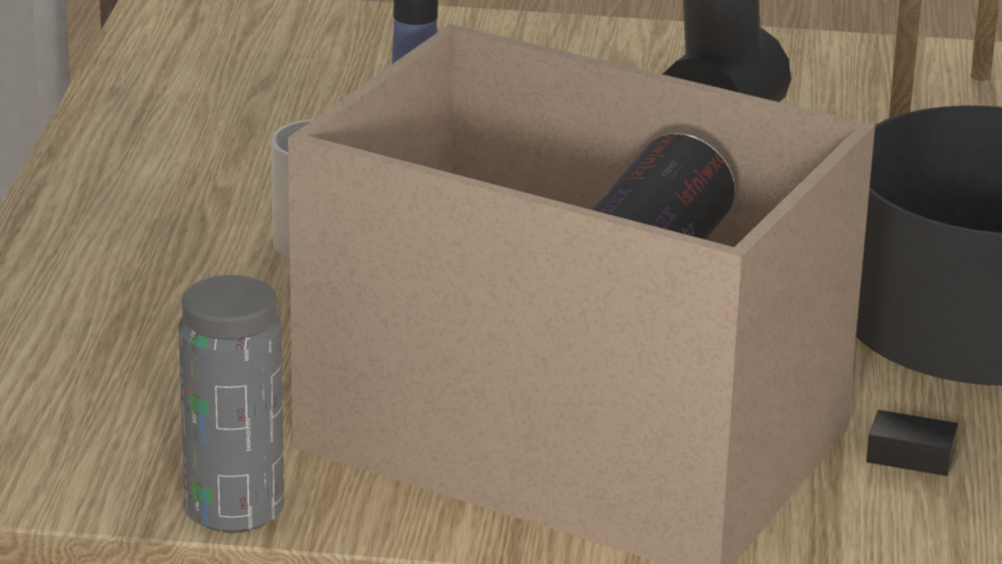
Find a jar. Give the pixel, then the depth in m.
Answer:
[232,403], 1.740 m

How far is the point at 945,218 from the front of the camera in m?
2.121

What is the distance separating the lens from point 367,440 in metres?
1.845

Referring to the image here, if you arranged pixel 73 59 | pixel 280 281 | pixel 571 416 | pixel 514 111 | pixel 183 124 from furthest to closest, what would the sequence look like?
1. pixel 73 59
2. pixel 183 124
3. pixel 280 281
4. pixel 514 111
5. pixel 571 416

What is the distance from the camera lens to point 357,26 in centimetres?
247.0

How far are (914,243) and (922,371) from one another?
95mm

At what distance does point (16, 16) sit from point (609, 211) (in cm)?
163.4

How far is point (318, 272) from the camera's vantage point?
180.7 centimetres

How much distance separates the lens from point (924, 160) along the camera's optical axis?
209.4cm

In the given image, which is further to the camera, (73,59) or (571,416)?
(73,59)

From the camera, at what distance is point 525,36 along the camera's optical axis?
8.066 ft

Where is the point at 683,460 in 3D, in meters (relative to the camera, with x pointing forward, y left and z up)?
(1.731, -0.108, -0.106)

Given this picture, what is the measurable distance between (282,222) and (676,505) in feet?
1.534

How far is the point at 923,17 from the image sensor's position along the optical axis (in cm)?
444.3

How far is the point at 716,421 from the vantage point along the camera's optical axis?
170.8cm

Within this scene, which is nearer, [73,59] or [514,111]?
[514,111]

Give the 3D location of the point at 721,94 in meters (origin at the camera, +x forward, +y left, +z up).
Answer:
(1.842, -0.138, 0.118)

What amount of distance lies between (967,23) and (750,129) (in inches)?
104.73
